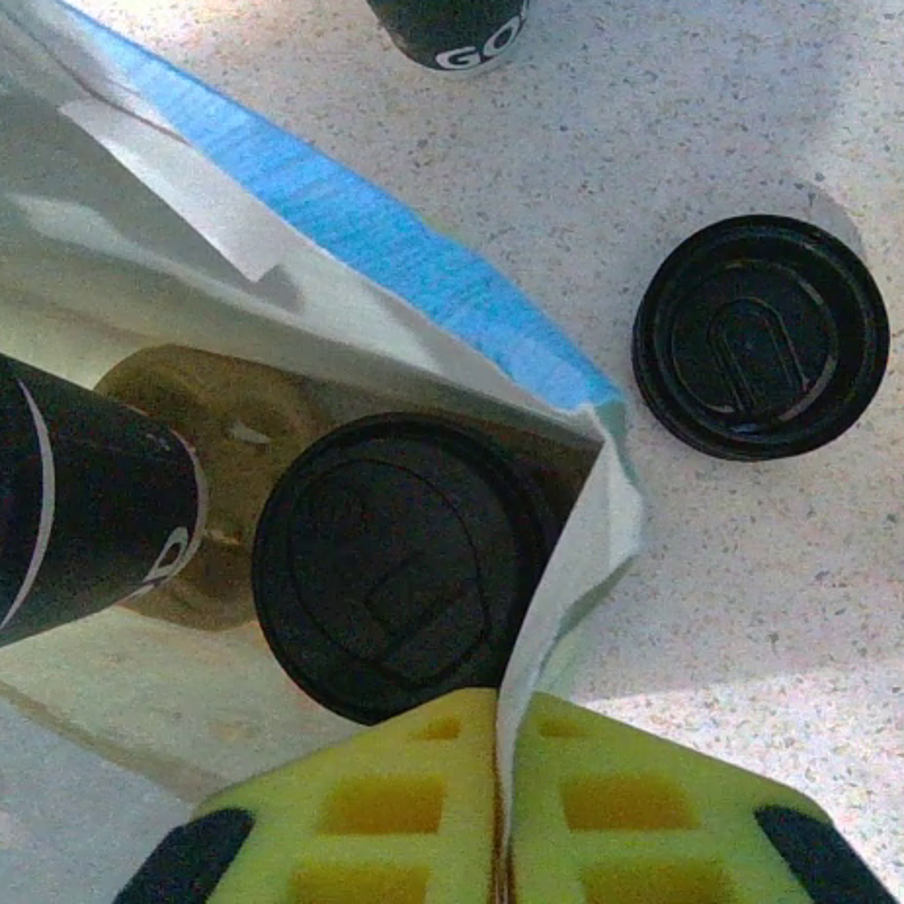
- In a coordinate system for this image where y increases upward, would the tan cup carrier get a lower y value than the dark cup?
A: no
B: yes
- B
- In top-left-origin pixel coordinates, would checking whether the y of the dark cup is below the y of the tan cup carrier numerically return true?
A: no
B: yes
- B
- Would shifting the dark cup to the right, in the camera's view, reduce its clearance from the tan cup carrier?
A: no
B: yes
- A
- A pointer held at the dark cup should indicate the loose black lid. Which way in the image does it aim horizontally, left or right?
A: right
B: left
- A
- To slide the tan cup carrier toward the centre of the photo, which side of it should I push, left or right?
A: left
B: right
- A
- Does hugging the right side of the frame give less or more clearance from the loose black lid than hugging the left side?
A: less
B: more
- A
